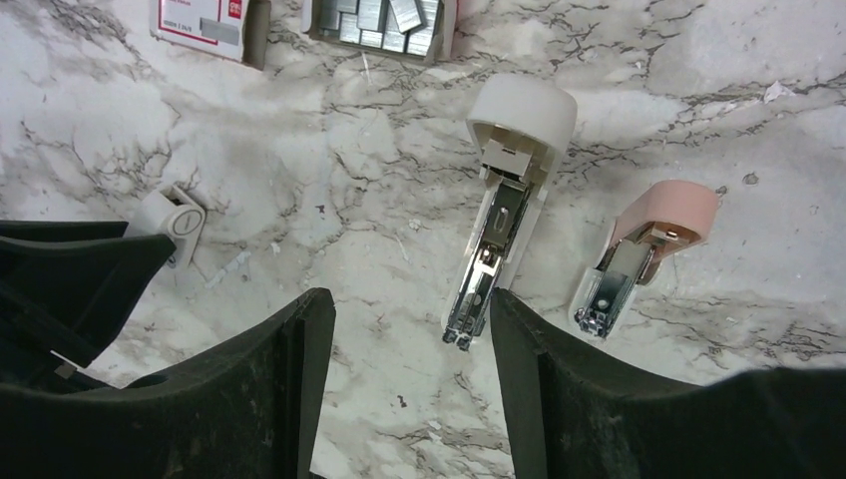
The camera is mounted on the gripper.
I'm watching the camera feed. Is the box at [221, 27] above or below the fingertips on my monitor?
above

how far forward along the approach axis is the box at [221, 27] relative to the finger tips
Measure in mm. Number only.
165

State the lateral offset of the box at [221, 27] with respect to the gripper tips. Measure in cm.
10.8 to the left

